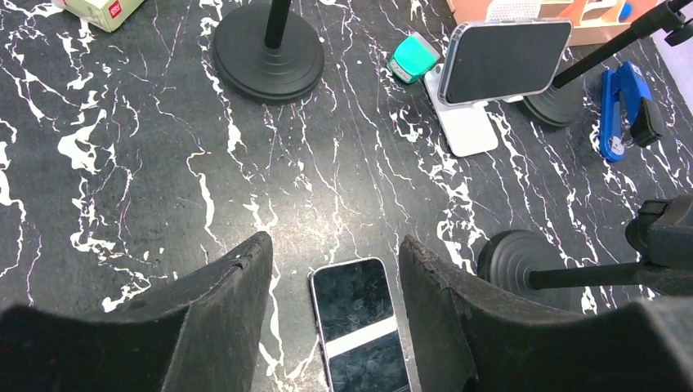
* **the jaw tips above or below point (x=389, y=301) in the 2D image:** above
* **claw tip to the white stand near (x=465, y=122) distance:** 32.0 centimeters
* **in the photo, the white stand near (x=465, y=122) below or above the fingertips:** above
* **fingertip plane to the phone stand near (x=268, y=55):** 24.8 centimeters
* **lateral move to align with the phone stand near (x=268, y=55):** 6.8 centimeters to the left
